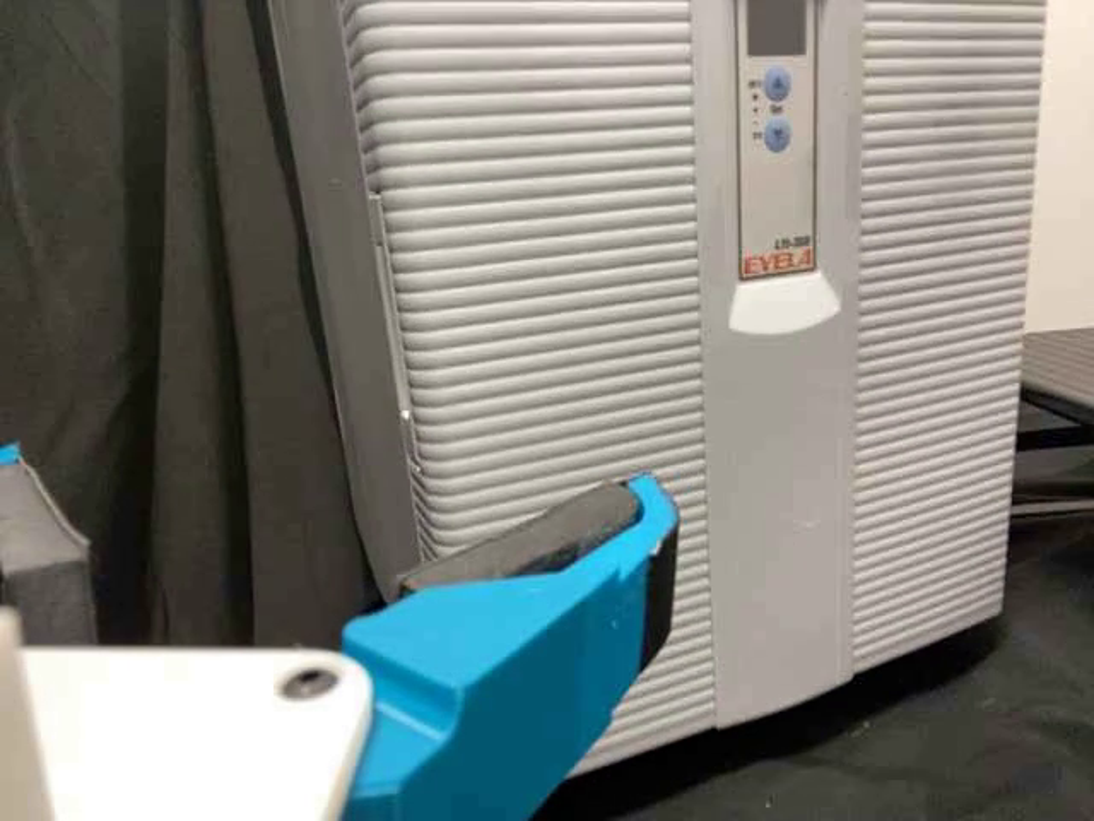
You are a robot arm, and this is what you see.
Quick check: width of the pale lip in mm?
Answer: 22 millimeters
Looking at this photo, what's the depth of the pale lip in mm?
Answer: 308 millimeters
